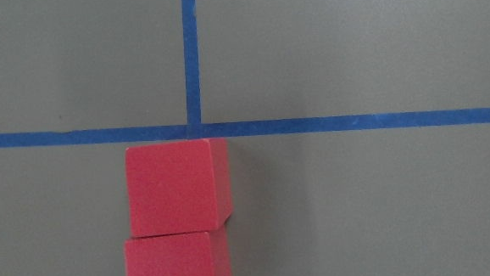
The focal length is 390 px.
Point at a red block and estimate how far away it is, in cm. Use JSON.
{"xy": [178, 184], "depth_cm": 22.0}
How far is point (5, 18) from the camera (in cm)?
29.2
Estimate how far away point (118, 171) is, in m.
0.27
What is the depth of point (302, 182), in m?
0.26
